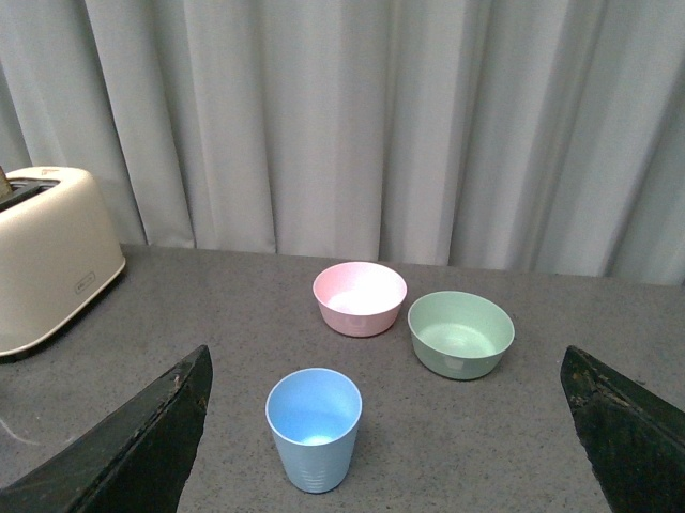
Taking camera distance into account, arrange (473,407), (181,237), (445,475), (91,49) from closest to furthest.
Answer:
(445,475) → (473,407) → (91,49) → (181,237)

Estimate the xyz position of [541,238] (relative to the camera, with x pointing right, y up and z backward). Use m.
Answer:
(0.328, 0.038, -0.703)

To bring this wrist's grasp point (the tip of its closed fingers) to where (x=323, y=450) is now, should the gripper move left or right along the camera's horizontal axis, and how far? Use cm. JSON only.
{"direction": "left", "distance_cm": 2.2}

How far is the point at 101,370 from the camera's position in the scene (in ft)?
1.593

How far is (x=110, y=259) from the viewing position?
614 mm

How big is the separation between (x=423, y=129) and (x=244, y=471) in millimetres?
472

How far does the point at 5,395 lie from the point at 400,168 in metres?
0.564

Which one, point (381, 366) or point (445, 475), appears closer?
point (445, 475)

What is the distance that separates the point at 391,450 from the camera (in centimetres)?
39.5

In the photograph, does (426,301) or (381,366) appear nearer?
(381,366)

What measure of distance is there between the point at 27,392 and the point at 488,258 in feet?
2.130

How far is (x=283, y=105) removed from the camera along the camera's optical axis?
23.58 inches

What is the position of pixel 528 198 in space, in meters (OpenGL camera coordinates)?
(0.275, 0.095, -0.630)

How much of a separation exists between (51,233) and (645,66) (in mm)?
759

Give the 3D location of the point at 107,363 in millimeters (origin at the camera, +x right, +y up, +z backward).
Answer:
(-275, -120, -494)

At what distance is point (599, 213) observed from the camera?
2.067ft

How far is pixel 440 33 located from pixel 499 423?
456mm

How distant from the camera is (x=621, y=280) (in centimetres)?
65.9

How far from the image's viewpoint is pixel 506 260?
68.4 centimetres

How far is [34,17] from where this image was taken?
1.757 ft

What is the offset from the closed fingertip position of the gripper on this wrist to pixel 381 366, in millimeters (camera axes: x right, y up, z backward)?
(36, -98, -390)

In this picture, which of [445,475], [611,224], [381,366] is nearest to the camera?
[445,475]

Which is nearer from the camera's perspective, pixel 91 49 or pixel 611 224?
pixel 91 49

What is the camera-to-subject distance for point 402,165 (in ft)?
2.087

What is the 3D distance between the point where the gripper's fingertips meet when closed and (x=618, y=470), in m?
0.052

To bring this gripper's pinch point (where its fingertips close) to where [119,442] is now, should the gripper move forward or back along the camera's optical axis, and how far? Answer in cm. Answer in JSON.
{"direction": "back", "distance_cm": 3.3}

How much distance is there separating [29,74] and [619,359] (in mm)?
858
